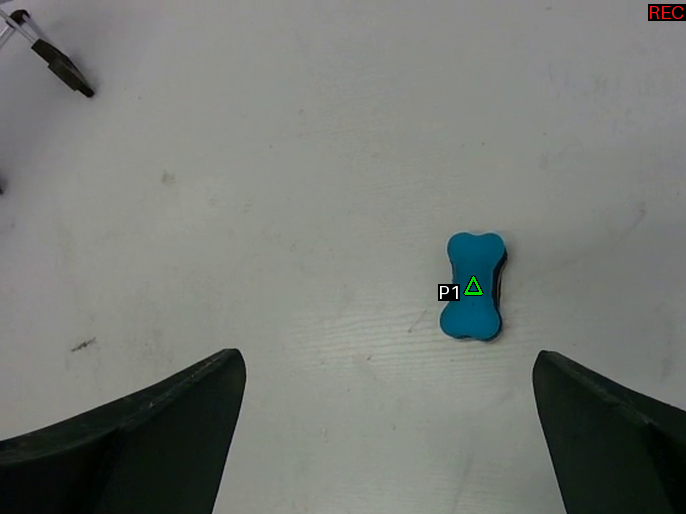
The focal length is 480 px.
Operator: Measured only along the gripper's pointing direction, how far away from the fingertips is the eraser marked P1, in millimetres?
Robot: 125 mm
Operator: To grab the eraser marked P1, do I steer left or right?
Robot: Right
